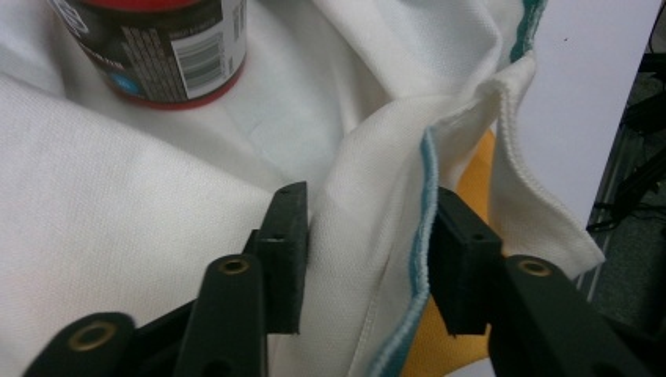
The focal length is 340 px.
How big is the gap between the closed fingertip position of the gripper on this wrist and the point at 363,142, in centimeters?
2.3

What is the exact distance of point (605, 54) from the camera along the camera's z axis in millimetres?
226

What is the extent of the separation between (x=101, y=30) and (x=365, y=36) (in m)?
0.09

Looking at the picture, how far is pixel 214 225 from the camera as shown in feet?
0.30

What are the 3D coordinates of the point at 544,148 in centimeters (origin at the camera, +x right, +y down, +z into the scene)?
(12.0, -2.2, 19.1)

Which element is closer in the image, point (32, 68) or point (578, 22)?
point (32, 68)

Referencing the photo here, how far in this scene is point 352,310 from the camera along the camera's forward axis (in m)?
0.08

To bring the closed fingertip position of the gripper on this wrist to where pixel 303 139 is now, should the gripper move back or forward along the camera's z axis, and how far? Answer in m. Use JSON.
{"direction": "forward", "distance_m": 0.044}

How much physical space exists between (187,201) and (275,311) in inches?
1.77

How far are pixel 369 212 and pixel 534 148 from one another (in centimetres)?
14.7

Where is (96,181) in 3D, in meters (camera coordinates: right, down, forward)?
(-0.065, -0.002, 0.093)

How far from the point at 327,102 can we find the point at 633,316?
1157 mm

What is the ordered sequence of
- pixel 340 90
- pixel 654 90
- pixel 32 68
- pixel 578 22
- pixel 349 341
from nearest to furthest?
1. pixel 349 341
2. pixel 32 68
3. pixel 340 90
4. pixel 578 22
5. pixel 654 90

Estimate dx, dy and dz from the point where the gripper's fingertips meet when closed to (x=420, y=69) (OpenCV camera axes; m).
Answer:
(0.026, -0.054, 0.023)

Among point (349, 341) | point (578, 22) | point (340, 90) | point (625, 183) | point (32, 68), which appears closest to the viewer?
point (349, 341)

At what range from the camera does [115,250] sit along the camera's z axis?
94 millimetres

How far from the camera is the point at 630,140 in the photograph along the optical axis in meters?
1.08

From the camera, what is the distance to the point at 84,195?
92 millimetres

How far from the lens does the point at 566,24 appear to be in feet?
0.74

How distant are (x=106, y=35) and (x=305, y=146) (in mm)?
82

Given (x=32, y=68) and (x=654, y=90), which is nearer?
(x=32, y=68)

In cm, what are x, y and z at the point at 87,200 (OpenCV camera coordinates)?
(-6.7, 0.3, 9.2)

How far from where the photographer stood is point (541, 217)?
92 millimetres

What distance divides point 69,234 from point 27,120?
3.2 cm

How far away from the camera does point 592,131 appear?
0.20 meters

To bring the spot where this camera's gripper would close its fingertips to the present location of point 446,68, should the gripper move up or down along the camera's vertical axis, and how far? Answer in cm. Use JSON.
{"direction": "up", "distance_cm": 5.3}

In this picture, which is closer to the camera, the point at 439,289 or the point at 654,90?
the point at 439,289
